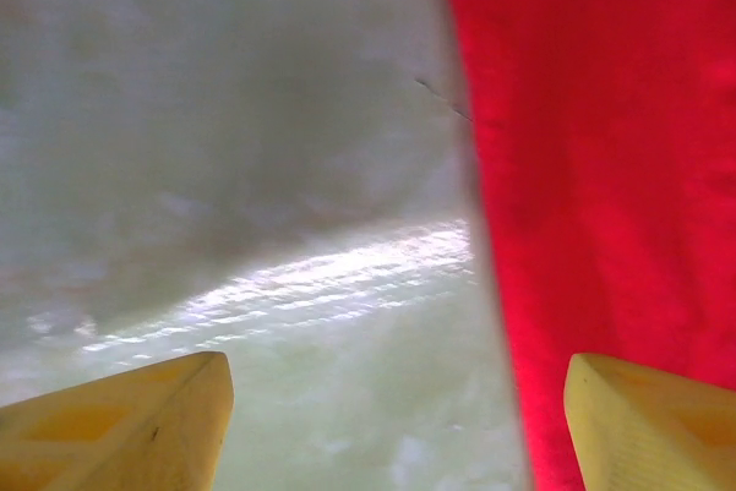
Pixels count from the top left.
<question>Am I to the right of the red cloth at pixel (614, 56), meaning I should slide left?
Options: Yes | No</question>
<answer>No</answer>
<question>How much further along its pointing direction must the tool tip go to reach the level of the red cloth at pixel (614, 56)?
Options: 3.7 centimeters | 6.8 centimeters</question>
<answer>6.8 centimeters</answer>
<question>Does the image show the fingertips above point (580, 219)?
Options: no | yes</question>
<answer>no</answer>
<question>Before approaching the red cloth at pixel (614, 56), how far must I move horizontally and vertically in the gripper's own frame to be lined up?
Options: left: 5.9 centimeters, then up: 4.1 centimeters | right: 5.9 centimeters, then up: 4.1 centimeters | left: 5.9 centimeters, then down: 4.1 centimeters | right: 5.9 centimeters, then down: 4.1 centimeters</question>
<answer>right: 5.9 centimeters, then up: 4.1 centimeters</answer>
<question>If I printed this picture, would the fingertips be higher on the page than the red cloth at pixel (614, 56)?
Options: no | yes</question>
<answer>no</answer>
